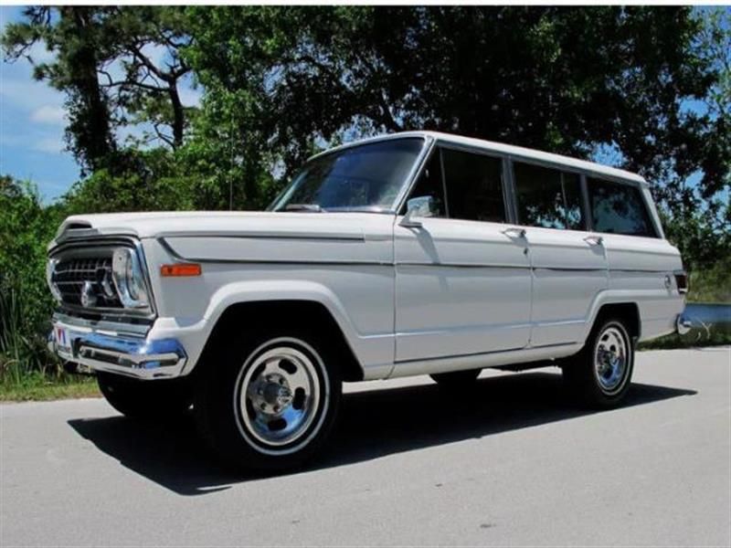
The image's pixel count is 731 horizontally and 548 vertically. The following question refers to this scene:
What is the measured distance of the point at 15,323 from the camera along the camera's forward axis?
25.7ft

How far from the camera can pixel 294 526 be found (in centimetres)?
371

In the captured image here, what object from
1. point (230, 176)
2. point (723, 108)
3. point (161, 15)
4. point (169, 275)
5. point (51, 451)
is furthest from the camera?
point (161, 15)

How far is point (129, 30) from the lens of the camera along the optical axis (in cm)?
2258

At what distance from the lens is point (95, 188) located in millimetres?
13766

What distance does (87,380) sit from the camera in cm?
766

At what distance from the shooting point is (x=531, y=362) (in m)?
6.08

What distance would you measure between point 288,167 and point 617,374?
348 inches

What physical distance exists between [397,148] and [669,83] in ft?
33.5

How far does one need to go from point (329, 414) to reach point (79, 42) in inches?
796

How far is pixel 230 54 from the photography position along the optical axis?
13016mm

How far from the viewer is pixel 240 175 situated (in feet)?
43.5

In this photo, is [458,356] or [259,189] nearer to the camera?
[458,356]

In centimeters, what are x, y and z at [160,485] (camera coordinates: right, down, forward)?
(-118, 121, 429)

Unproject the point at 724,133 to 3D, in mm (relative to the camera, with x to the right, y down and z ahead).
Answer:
(6925, -2708, 14445)

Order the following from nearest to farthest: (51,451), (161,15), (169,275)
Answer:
(169,275), (51,451), (161,15)

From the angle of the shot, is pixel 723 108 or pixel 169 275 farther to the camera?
pixel 723 108

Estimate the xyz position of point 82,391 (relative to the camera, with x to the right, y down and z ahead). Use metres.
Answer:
(-2.67, 1.11, 7.07)

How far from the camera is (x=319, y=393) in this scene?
15.2 feet

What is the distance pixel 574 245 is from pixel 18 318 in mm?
5699

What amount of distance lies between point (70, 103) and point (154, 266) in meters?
22.4

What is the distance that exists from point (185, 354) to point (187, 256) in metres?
0.53

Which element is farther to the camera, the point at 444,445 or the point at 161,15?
the point at 161,15
